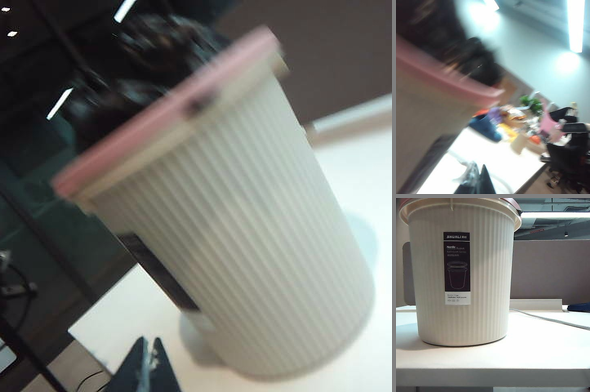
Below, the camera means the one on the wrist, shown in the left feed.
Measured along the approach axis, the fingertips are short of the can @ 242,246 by 17.8 cm.
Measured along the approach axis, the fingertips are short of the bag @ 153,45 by 29.4 cm.
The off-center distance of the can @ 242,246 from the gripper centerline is 5.6 cm to the right.
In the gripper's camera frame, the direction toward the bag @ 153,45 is up.
